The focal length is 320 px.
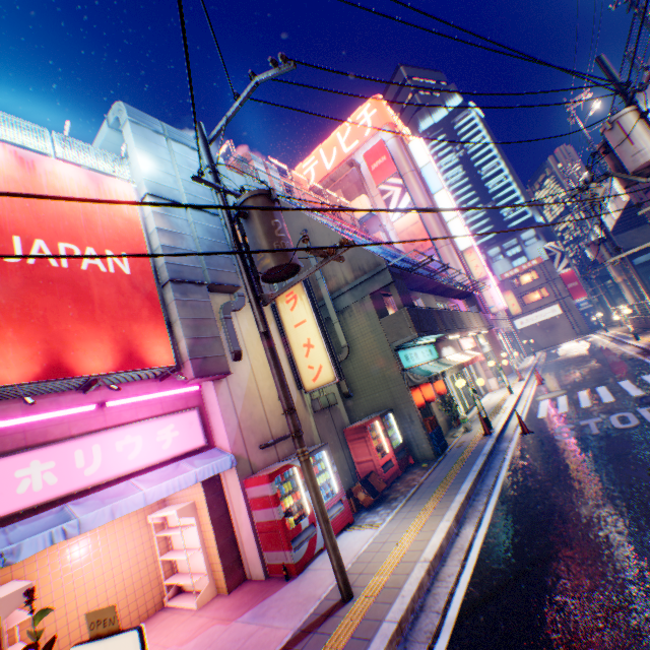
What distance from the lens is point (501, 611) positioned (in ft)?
14.0

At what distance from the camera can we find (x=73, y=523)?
16.6 feet

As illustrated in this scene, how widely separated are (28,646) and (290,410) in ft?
13.0

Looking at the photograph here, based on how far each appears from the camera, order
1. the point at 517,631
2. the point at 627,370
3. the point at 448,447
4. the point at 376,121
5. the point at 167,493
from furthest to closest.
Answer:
the point at 376,121
the point at 627,370
the point at 448,447
the point at 167,493
the point at 517,631

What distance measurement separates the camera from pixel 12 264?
5.75 m

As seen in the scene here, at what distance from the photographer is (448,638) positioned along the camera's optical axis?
4152 millimetres

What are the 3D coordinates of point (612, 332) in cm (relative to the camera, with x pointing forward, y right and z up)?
(3278, 2904, -77)

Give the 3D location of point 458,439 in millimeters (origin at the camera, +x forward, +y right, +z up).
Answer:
(12977, 5333, -4562)

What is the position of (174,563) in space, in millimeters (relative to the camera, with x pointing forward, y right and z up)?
(8070, -3745, -5914)

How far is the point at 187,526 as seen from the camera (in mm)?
7469

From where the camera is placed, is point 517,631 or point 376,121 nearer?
point 517,631

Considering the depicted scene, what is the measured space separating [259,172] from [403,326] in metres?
15.5

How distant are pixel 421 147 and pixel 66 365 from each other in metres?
38.4

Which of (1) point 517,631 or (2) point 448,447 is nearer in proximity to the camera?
(1) point 517,631

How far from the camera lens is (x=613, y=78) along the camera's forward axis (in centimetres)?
971

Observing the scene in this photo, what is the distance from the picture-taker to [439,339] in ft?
56.2

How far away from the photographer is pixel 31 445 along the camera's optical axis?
5562 millimetres

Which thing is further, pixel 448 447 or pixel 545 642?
pixel 448 447

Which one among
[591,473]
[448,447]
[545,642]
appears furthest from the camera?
[448,447]

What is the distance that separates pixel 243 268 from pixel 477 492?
770cm

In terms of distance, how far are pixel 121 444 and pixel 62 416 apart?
3.75 ft

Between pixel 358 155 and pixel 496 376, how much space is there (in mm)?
28325

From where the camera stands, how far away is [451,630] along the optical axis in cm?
426
